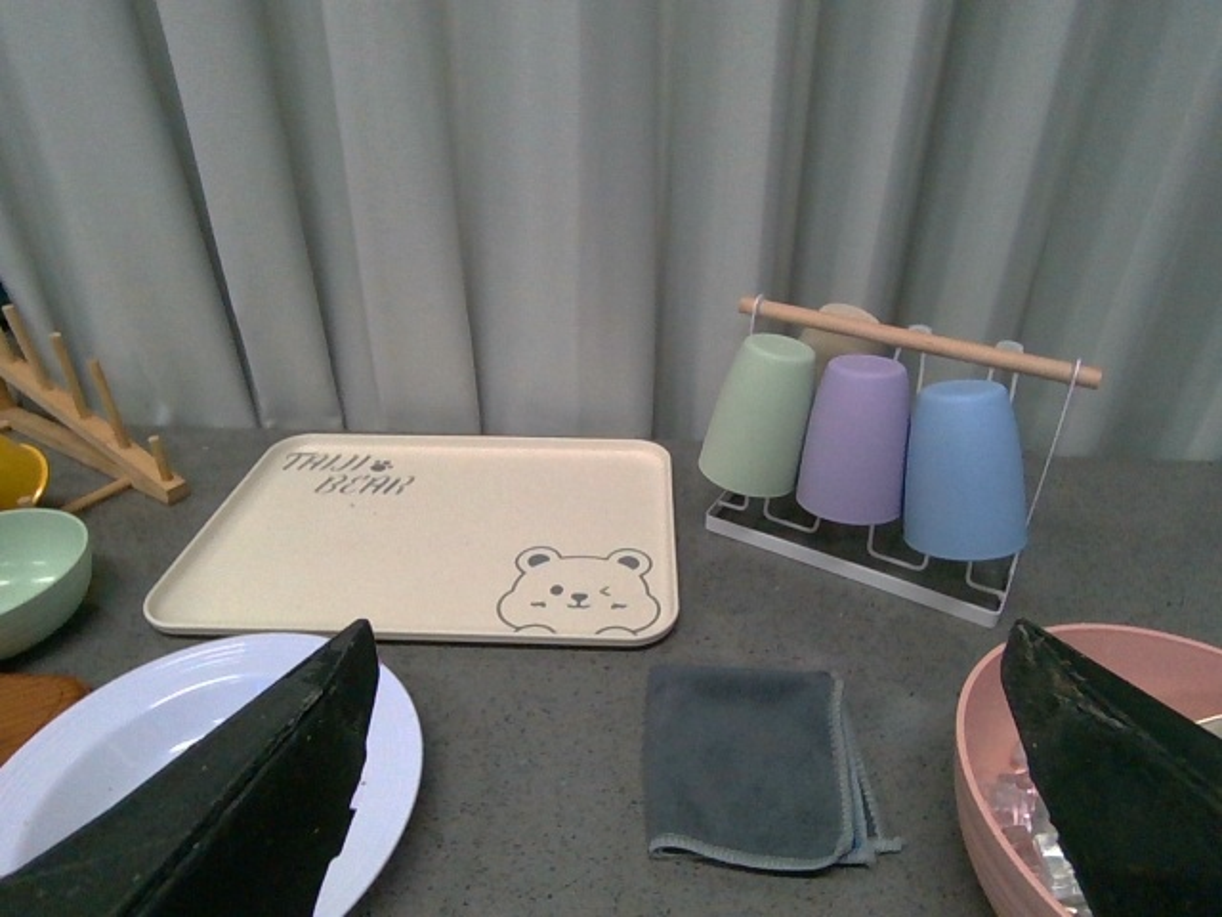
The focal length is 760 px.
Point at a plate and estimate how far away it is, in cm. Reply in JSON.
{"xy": [117, 755], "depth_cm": 41.1}
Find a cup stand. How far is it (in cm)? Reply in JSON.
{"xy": [913, 356], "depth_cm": 57.3}
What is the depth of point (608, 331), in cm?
71.9
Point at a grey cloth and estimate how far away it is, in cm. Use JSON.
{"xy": [749, 759], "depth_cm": 43.0}
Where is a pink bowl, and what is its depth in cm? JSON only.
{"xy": [976, 786], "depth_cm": 31.9}
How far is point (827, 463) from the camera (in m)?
0.542
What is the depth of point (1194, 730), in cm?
7.8
